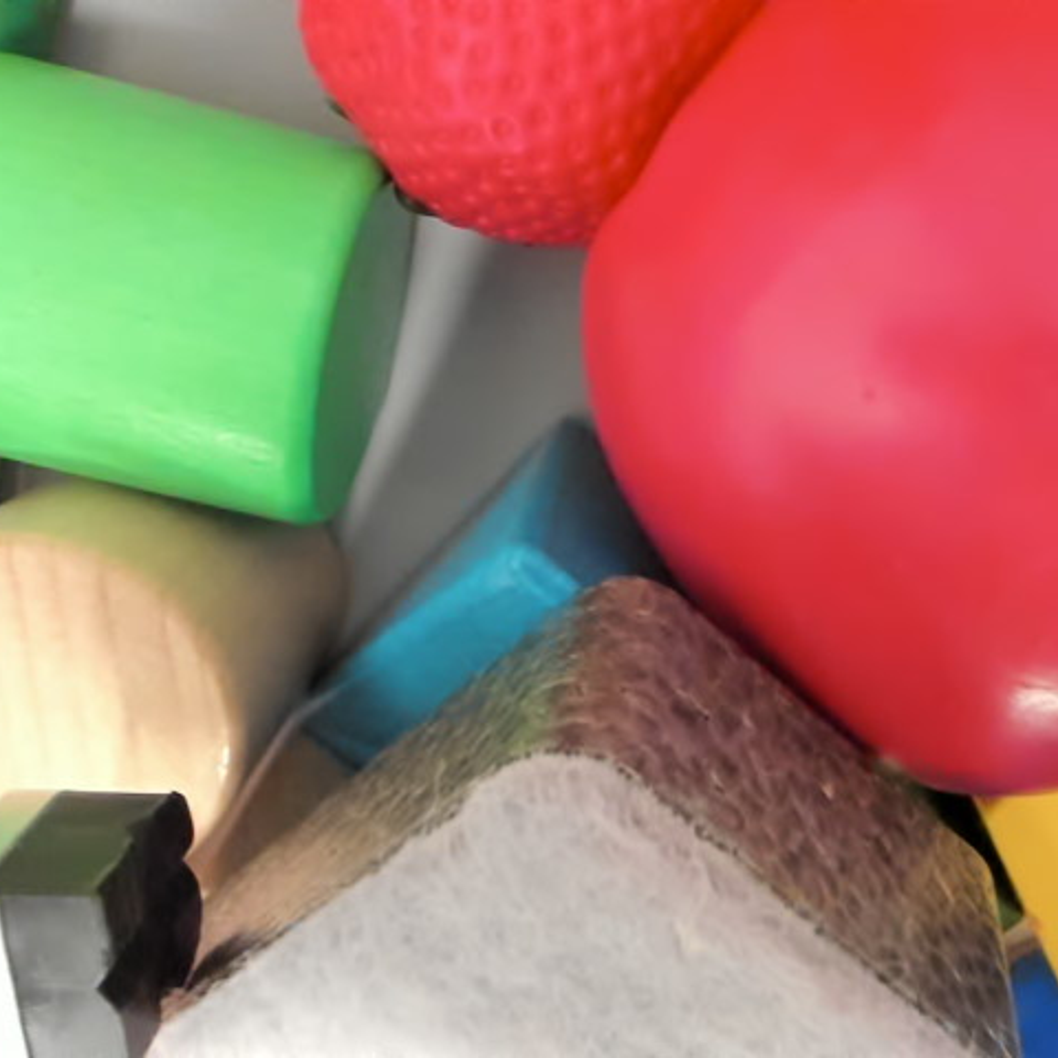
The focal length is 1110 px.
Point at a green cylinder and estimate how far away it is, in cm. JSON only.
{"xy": [190, 270], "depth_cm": 11.0}
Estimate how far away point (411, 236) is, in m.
0.141
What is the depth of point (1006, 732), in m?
0.095
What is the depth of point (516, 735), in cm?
8.0
